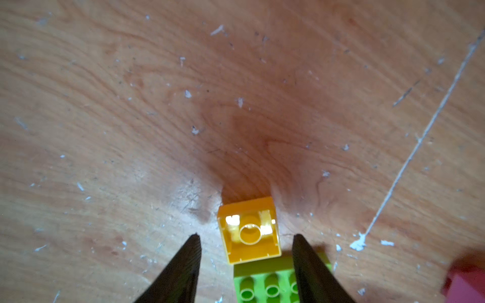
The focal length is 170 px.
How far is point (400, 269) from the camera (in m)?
0.125
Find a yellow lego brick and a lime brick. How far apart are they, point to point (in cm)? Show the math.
Yellow lego brick: pixel (249, 231), depth ≈ 9.8 cm
Lime brick: pixel (264, 285), depth ≈ 10.9 cm
Difference across the image ≈ 4.0 cm
Depth difference = 10.9 − 9.8 = 1.1 cm
Total distance = √(difference across the image² + depth difference²) = √(4.0² + 1.1²) = 4.1 cm
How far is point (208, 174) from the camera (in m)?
0.100
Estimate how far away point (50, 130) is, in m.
0.090
